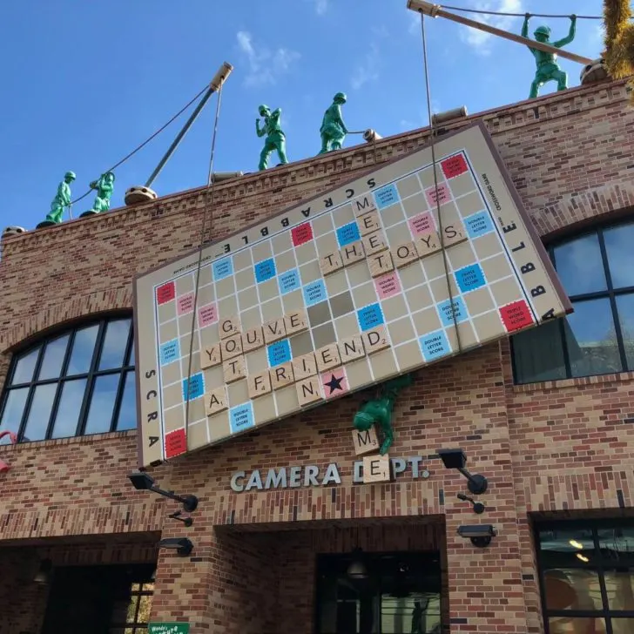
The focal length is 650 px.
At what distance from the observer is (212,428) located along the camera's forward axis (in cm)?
869

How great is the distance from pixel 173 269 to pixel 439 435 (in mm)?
4901

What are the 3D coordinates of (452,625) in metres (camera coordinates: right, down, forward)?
(1.42, 3.23, 6.84)

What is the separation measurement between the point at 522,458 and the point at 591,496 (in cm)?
83

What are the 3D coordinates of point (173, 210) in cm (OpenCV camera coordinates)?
(-256, -191, 1166)

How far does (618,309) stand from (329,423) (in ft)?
12.9

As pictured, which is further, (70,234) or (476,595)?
(70,234)

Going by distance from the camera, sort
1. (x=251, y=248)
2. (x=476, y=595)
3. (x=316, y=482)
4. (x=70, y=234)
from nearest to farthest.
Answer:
(x=476, y=595) < (x=316, y=482) < (x=251, y=248) < (x=70, y=234)

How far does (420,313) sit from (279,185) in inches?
160

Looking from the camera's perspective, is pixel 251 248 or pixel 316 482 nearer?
pixel 316 482

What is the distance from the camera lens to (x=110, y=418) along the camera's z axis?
10570 millimetres

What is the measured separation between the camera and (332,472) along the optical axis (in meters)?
8.09

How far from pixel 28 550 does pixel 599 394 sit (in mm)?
10297

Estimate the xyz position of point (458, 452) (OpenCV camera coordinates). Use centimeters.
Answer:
(141, 135, 650)

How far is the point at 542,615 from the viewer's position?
728cm

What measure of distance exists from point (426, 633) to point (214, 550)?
3356mm

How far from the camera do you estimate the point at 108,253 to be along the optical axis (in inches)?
472

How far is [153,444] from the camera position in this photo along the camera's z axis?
9.06m

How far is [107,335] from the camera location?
1151 centimetres

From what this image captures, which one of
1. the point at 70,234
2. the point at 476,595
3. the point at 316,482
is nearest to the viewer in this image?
the point at 476,595

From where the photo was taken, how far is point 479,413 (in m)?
7.79

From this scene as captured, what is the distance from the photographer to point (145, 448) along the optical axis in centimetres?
912
